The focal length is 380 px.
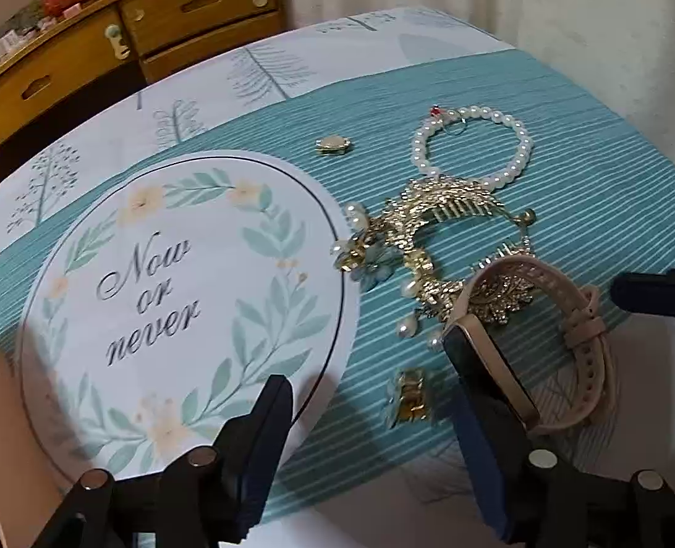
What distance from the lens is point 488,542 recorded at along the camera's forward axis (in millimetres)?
97

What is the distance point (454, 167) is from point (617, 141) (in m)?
0.132

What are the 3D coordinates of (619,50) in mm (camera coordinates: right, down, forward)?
(205, -172, 188)

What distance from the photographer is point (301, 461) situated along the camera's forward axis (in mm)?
121

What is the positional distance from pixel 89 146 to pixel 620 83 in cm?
43.4

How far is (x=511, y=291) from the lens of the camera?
137 millimetres

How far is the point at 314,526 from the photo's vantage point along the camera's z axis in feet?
0.355

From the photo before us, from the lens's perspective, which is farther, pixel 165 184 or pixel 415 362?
pixel 165 184

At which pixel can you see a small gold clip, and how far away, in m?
(411, 395), 0.124 m

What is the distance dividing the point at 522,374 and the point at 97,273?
8.38 inches

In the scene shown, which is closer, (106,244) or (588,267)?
(588,267)

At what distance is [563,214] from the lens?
167 mm

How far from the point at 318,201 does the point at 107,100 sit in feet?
2.723

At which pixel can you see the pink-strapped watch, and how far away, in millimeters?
(530, 340), 135 millimeters

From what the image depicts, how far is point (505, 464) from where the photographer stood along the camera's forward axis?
0.231 feet

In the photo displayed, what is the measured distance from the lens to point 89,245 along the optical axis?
0.639 feet

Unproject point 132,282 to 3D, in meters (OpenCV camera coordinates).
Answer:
(-0.105, 0.003, 0.174)

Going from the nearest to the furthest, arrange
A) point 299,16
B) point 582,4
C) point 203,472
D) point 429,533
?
1. point 203,472
2. point 429,533
3. point 582,4
4. point 299,16

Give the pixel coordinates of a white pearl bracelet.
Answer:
(471, 148)

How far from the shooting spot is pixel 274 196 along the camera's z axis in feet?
0.632
